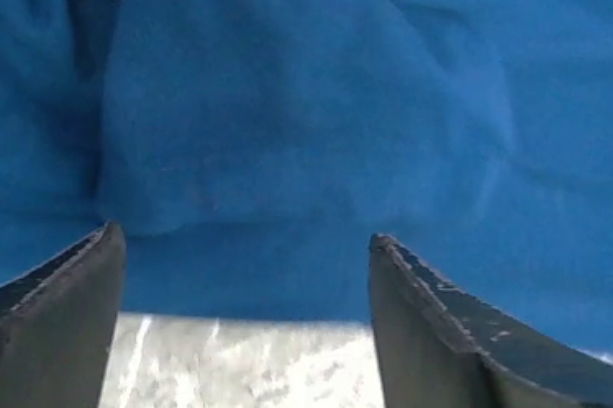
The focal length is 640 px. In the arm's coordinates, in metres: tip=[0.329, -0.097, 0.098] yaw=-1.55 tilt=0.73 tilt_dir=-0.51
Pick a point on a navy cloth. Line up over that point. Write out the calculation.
Navy cloth: at (190, 9)
Where the gripper would land: (158, 163)
Error right in the picture ≈ 0.014 m
Error up in the picture ≈ 0.051 m
Picture right, in the arm's axes = (cos(yaw), sin(yaw)) = (cos(-1.55), sin(-1.55)) = (0.021, -1.000)
Picture up, in the arm's axes = (-sin(yaw), cos(yaw)) = (1.000, 0.021)
Move = error right × picture right + error up × picture up = 0.014 × (0.021, -1.000) + 0.051 × (1.000, 0.021) = (0.051, -0.013) m
New position = tip + move = (0.329, -0.097) + (0.051, -0.013) = (0.380, -0.110) m
Length of the move = √(0.051² + (-0.013)²) = 0.053 m
Lined up before moving (within 0.02 m)? 0.053 ≥ 0.02, so no
